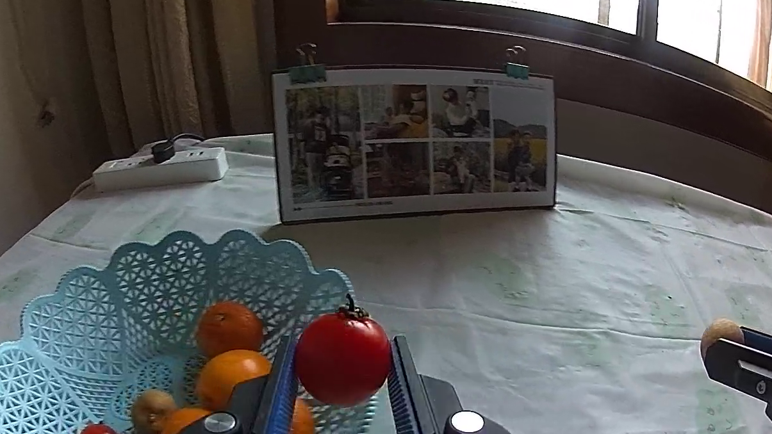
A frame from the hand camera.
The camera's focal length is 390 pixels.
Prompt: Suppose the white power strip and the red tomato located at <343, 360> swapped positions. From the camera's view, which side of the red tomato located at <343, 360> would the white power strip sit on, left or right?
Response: Right

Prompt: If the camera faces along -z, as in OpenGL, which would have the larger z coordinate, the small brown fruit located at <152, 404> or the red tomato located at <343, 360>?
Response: The red tomato

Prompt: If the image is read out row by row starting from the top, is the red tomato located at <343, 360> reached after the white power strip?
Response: Yes

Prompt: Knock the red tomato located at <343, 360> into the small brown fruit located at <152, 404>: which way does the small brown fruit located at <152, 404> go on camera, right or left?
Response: Left

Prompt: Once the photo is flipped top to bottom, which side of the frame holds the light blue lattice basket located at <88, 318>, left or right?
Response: Left

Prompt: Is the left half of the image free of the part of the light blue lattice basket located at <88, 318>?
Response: No

